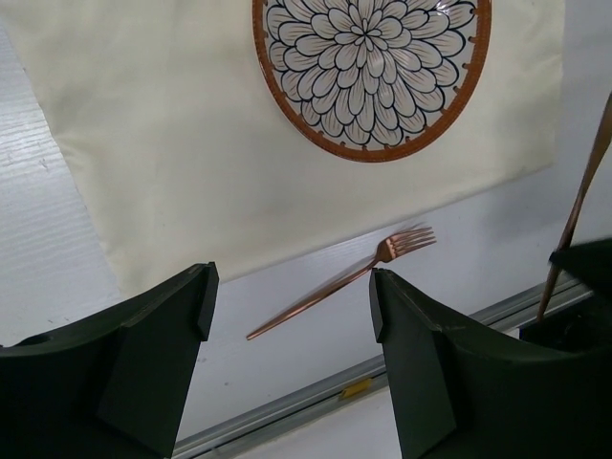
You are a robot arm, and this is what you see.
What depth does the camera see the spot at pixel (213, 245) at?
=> 0.327 m
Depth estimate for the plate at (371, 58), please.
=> 0.319 m
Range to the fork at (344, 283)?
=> 0.385 m
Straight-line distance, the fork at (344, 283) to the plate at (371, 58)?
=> 0.212 m
